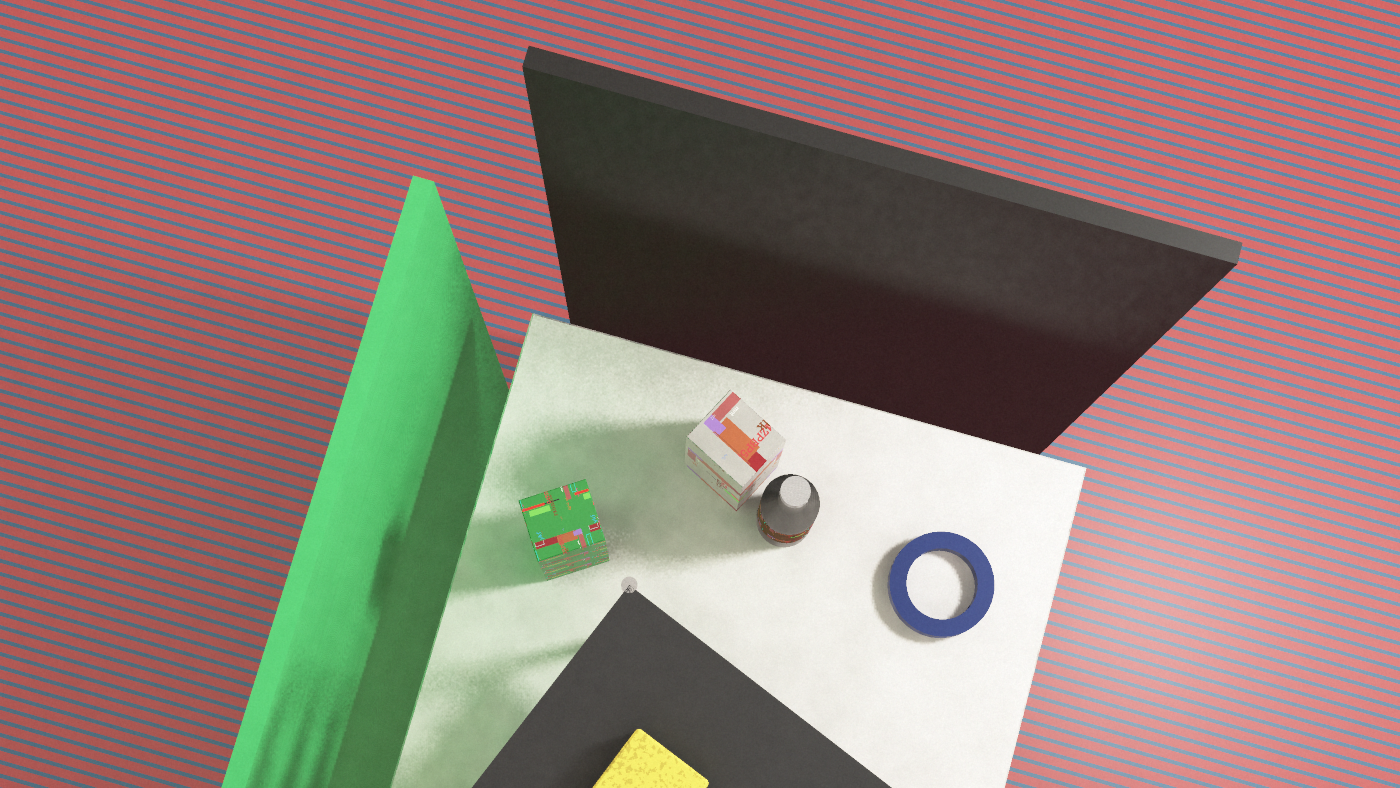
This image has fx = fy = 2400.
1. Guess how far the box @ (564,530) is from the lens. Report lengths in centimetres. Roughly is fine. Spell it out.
Two hundred thirty-eight centimetres.
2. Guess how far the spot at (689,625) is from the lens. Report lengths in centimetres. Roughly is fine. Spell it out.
Two hundred fifty-seven centimetres.
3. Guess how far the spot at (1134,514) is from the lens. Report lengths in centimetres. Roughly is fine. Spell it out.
Three hundred forty-five centimetres.
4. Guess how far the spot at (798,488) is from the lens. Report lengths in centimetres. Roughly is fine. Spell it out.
Two hundred thirty-six centimetres.
